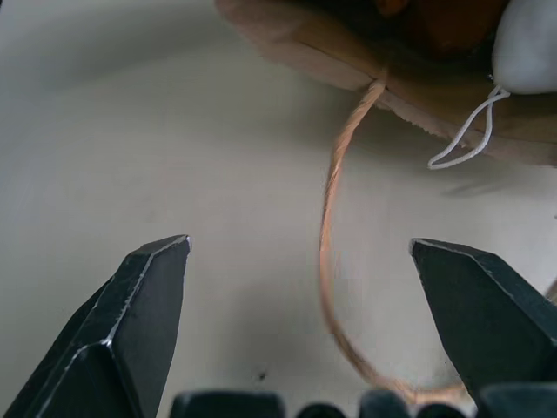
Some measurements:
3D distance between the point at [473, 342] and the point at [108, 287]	0.08 m
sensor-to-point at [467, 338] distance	0.08 m
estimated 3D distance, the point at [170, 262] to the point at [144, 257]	0.01 m
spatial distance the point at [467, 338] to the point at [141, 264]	0.07 m
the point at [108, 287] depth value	0.07 m
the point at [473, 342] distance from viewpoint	0.07 m
